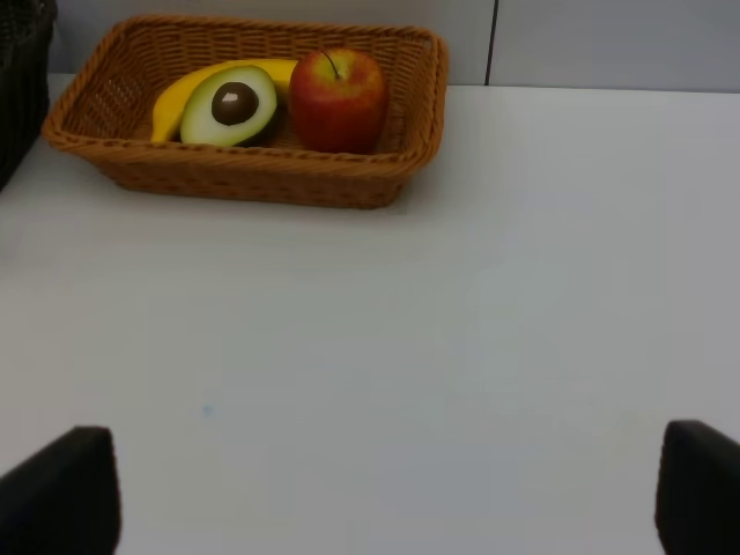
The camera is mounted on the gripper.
How far away along the pointing direction is the light tan basket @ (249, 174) from the gripper fingertips? (in mm) Answer in a sentence.
For the fingertips to be even with the light tan basket, the arm must advance 431 millimeters.

The light tan basket — left of the gripper or not? Yes or no?
yes

